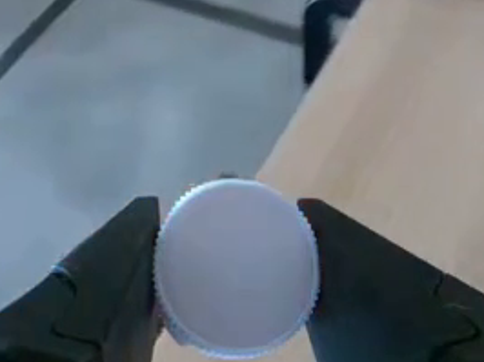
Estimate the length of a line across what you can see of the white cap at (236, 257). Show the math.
Physical size ≈ 2.6 cm
Opposite edges: (236, 179), (236, 357)
Size in pixels = 357 − 179 = 178 px
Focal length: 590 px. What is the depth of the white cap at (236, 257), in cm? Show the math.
Distance = focal length × physical size / size in pixels = 590 × 2.6 / 178 = 8.6 cm
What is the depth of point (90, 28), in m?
1.973
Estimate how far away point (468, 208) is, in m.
0.320
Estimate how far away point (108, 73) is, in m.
1.837
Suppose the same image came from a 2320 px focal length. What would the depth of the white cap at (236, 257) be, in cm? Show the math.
Distance = focal length × physical size / size in pixels = 2320 × 2.6 / 178 = 33.9 cm
